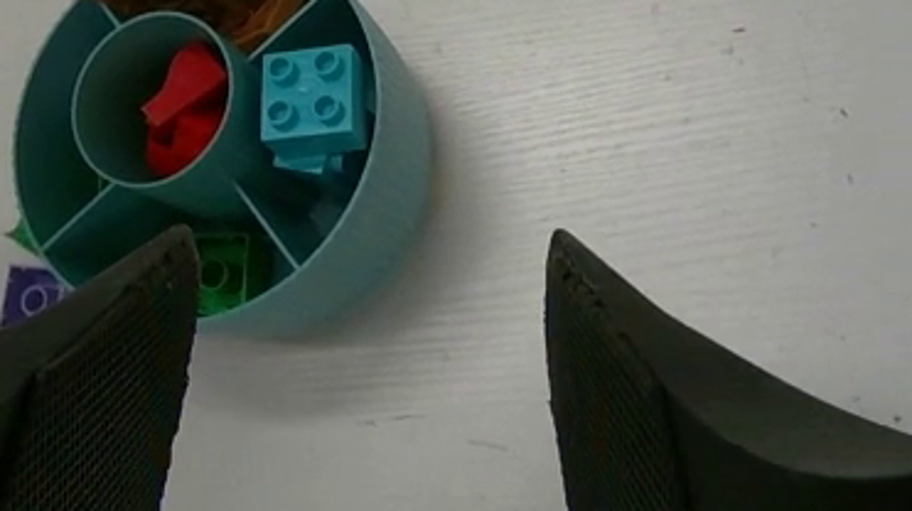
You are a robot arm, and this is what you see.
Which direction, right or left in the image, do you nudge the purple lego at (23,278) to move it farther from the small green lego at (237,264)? left
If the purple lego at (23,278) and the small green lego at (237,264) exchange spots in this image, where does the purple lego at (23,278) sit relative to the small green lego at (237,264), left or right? right
